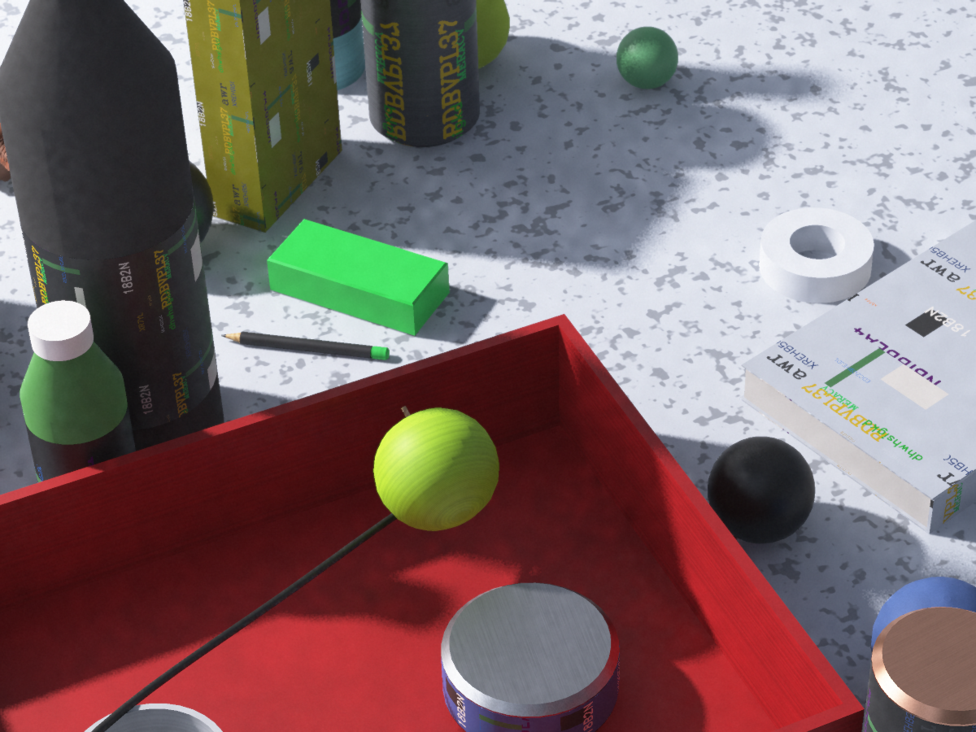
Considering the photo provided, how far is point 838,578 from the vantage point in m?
1.21

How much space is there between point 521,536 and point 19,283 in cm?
36.6

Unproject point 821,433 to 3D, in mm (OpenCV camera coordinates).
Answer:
(177, 36, 1272)

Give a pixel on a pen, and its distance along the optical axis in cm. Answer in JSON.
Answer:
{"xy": [310, 345], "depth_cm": 134.8}

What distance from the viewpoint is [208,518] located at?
4.026ft

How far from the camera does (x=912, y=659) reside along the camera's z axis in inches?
39.77

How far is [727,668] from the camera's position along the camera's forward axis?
3.824 ft

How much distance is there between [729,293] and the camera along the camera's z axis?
1.38 m

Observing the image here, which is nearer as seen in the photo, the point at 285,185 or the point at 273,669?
the point at 273,669

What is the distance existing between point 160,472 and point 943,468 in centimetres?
40.1

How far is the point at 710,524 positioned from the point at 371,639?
18.1 centimetres

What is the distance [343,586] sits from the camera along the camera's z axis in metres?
1.21

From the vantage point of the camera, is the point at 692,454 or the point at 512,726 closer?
the point at 512,726

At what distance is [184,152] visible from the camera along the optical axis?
117.9 cm

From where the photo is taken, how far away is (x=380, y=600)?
120.5cm

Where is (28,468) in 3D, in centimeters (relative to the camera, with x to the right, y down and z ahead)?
(-24.8, 5.5, 128.8)

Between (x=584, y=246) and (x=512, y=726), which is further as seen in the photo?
(x=584, y=246)

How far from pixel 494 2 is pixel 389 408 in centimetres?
39.3
